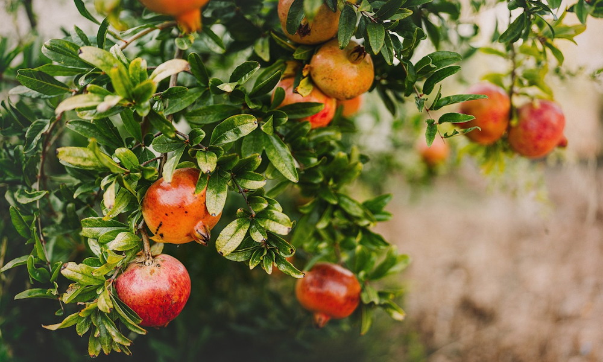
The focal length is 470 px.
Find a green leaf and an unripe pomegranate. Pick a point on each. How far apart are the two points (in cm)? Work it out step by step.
Green leaf: pixel (211, 113), depth ≈ 51.8 cm
Unripe pomegranate: pixel (178, 209), depth ≈ 45.5 cm
Offset in the image plane ≈ 10.5 cm
Depth offset = 51.8 − 45.5 = 6.3 cm
Straight-line distance = √(offset in the image plane² + depth offset²) = √(10.5² + 6.3²) = 12.2 cm
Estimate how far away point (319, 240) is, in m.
0.664
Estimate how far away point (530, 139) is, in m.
0.704
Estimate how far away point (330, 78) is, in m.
0.524
